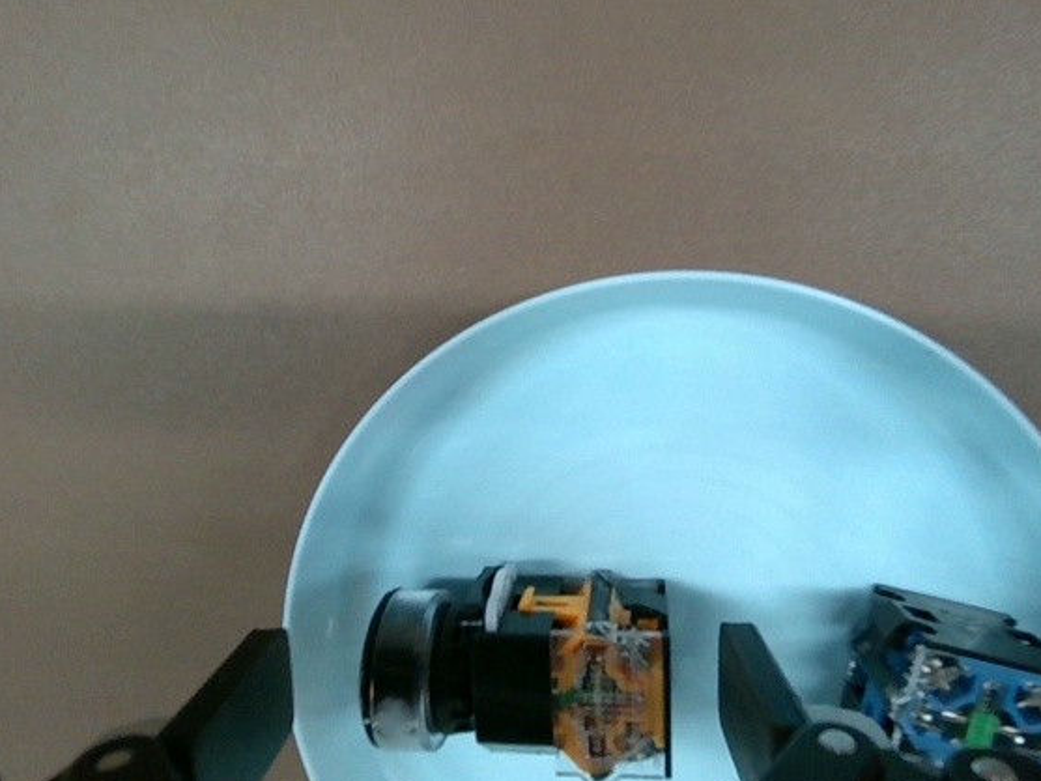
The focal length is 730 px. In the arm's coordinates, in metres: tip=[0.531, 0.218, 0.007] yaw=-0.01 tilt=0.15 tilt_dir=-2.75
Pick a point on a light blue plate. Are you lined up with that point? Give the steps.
Light blue plate: at (701, 376)
Where the gripper would land: (510, 640)
Error right in the image ≈ 0.043 m
Error up in the image ≈ 0.058 m
Image right, in the arm's axes = (cos(yaw), sin(yaw)) = (cos(-0.01), sin(-0.01)) = (1.000, -0.010)
Image up, in the arm's axes = (-sin(yaw), cos(yaw)) = (0.010, 1.000)
Move = error right · image right + error up · image up = 0.043 · (1.000, -0.010) + 0.058 · (0.010, 1.000) = (0.044, 0.058) m
New position = tip + move = (0.531, 0.218) + (0.044, 0.058) = (0.575, 0.276) m
Distance to move = √(0.044² + 0.058²) = 0.073 m
Lined up (within 0.02 m)? 0.073 ≥ 0.02, so no
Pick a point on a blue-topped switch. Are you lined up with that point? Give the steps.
Blue-topped switch: at (969, 697)
Where the gripper would land: (510, 640)
Error right in the image ≈ 0.095 m
Error up in the image ≈ -0.002 m
Image right, in the arm's axes = (cos(yaw), sin(yaw)) = (cos(-0.01), sin(-0.01)) = (1.000, -0.010)
Image up, in the arm's axes = (-sin(yaw), cos(yaw)) = (0.010, 1.000)
Move = error right · image right + error up · image up = 0.095 · (1.000, -0.010) + (-0.002) · (0.010, 1.000) = (0.095, -0.003) m
New position = tip + move = (0.531, 0.218) + (0.095, -0.003) = (0.626, 0.215) m
Distance to move = √(0.095² + (-0.003)²) = 0.095 m
Lined up (within 0.02 m)? 0.095 ≥ 0.02, so no
